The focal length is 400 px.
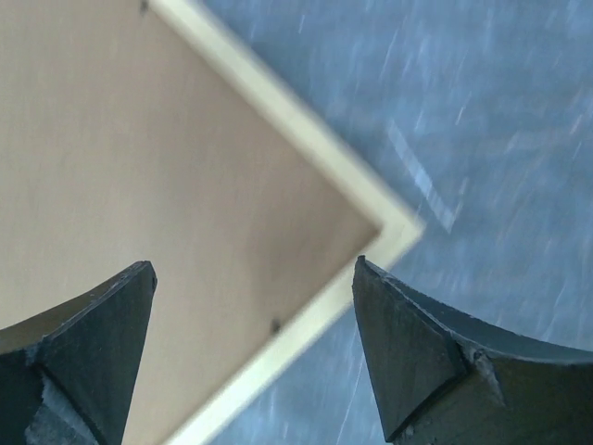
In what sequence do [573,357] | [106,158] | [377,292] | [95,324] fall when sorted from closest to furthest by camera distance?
1. [573,357]
2. [95,324]
3. [377,292]
4. [106,158]

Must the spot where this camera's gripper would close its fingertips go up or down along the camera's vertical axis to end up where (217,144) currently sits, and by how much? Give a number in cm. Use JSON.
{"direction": "up", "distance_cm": 6.2}

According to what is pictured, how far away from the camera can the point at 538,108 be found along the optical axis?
0.774 feet

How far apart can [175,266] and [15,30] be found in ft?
0.55

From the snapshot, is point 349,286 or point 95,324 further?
point 349,286

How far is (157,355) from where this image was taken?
0.23 metres

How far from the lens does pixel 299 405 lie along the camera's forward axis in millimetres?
242

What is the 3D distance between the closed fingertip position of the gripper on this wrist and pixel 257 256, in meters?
0.08

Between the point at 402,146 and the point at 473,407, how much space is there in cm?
18.4

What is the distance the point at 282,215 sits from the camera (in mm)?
231

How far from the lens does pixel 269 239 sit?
232 millimetres

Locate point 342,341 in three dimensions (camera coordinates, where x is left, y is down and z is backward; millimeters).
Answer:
(-26, 71, -241)

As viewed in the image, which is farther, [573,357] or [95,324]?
[95,324]

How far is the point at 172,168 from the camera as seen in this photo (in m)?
0.23

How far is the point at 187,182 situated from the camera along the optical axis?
0.23 meters

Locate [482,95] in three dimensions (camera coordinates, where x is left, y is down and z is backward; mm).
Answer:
(-103, -71, -235)

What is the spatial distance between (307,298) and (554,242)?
143 millimetres

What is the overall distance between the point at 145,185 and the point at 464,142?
0.18 metres

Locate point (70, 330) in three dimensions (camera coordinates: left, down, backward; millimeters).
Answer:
(47, 22, -79)

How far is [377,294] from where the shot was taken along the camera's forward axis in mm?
121

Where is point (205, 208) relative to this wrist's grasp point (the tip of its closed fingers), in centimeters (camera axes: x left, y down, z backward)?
(3.6, -2.6, -8.0)

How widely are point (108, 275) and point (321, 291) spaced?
0.415 feet

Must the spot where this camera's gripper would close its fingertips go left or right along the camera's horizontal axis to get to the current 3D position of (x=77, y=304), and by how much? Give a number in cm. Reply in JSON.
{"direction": "left", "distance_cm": 3.8}

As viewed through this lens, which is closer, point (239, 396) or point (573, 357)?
point (573, 357)

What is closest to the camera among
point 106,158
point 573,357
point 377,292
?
point 573,357

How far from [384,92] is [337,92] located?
0.087 feet

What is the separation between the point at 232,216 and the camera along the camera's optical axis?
0.23 m
